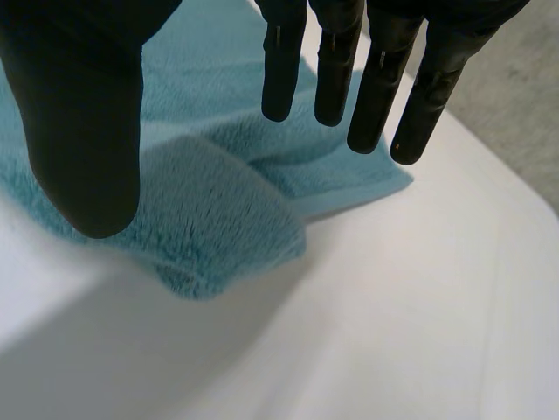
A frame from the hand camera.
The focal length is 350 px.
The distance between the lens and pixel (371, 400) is 20.9 centimeters.
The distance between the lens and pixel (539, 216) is 54.0 centimeters.
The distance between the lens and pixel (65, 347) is 15.4 centimeters.
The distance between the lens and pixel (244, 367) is 18.4 centimeters.
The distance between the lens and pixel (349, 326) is 23.2 centimeters.
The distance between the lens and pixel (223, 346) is 18.5 centimeters.
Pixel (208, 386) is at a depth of 17.1 centimeters.
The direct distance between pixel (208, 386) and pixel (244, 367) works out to 2.2 centimeters.
